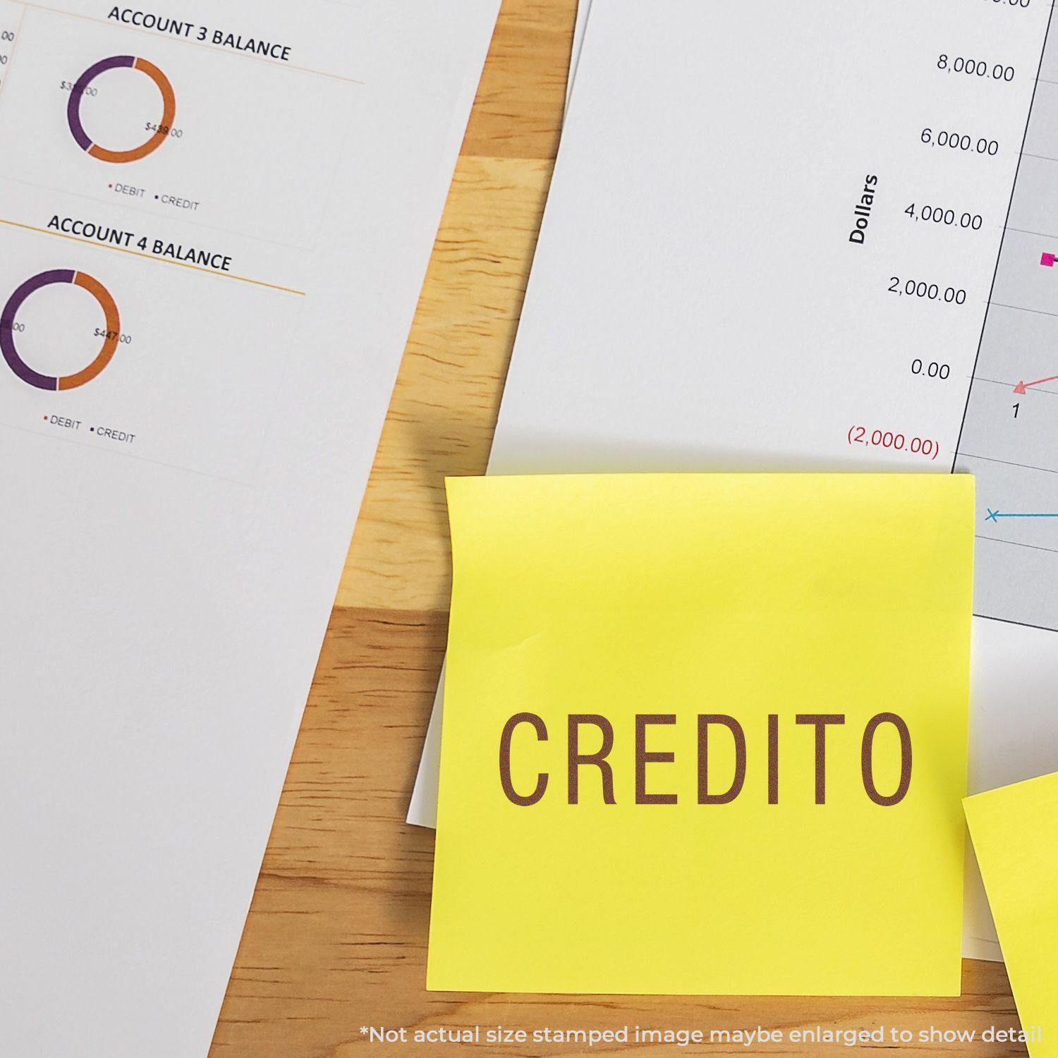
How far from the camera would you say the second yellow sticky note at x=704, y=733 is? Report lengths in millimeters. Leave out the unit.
209

